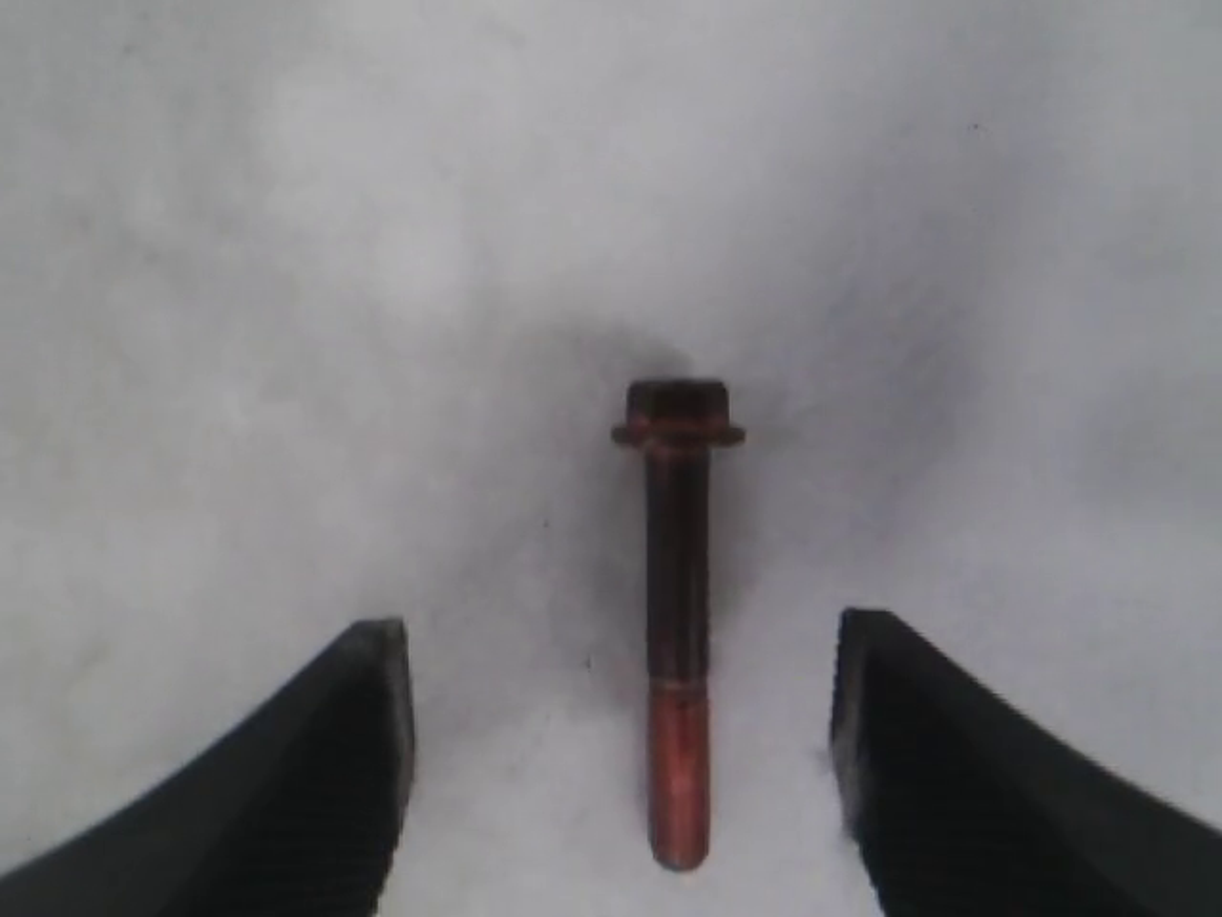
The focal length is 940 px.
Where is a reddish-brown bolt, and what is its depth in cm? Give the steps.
Position in the image: (680, 633)
Edge pixels: (678, 381), (678, 870)
Size in pixels = 870 - 381 = 489 px
Physical size ≈ 7.7 cm
Depth = focal length · physical size / size in pixels = 940 · 7.7 / 489 = 14.8 cm
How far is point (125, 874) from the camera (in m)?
0.066
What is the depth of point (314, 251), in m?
0.153
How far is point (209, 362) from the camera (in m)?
0.147
